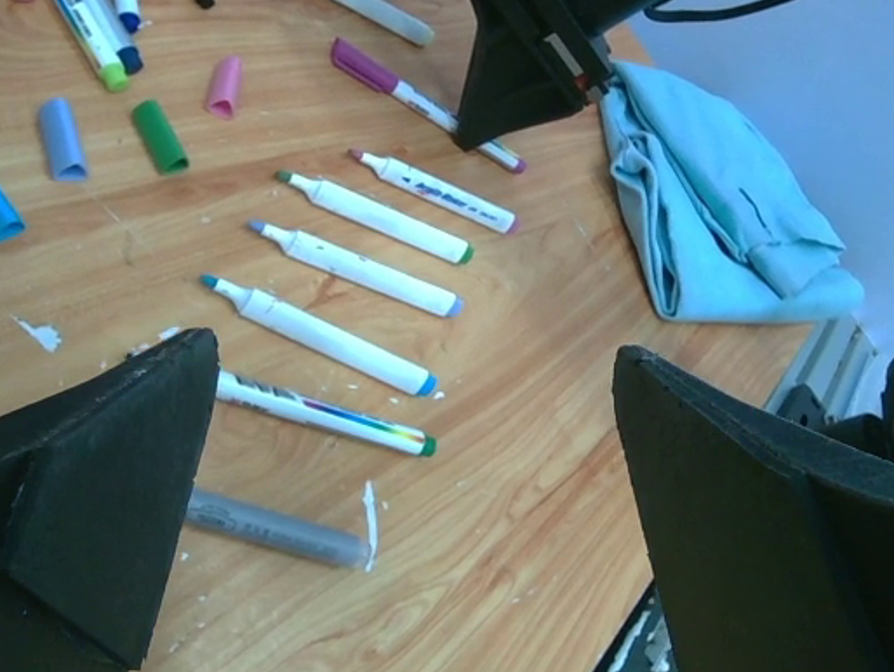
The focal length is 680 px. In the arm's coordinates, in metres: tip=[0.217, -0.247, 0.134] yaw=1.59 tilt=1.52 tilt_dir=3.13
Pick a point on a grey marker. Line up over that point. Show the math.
Grey marker: pixel (275, 530)
Spot straight below the gripper: (217, 494)
Error right in the picture ≈ 0.023 m
Error up in the picture ≈ -0.007 m
Picture right, in the arm's axes = (cos(yaw), sin(yaw)) = (cos(1.59), sin(1.59)) = (-0.019, 1.000)
Picture up, in the arm's axes = (-sin(yaw), cos(yaw)) = (-1.000, -0.019)
Move = error right × picture right + error up × picture up = 0.023 × (-0.019, 1.000) + (-0.007) × (-1.000, -0.019) = (0.007, 0.023) m
Target = tip + move = (0.217, -0.247) + (0.007, 0.023) = (0.224, -0.224) m
Length of the move = √(0.007² + 0.023²) = 0.024 m
Lined up to begin with (within 0.02 m)? 0.024 ≥ 0.02, so no
